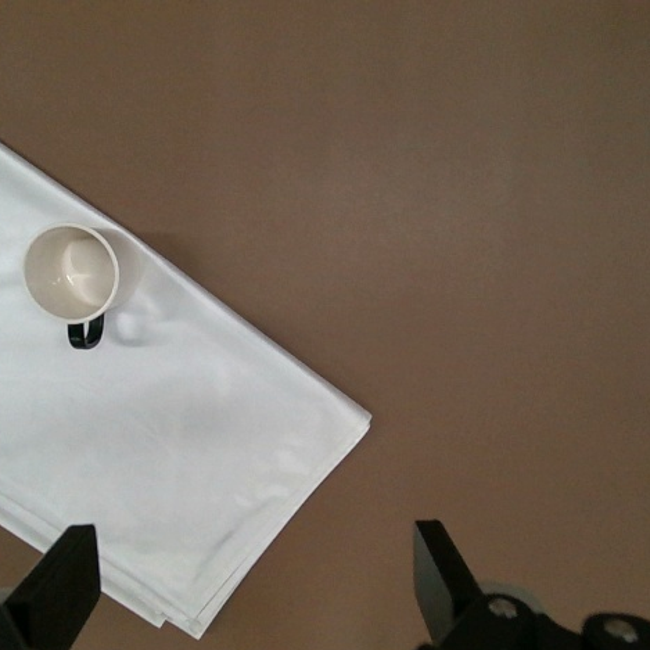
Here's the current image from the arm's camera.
Give the along-axis distance from the fingertip plane to the white mug. Answer in mm.
=> Roughly 383 millimeters ahead of the tips.
The white mug: lateral and vertical shift needed to align the TCP in mm?
=> You'd go 207 millimeters to the left and 80 millimeters up.
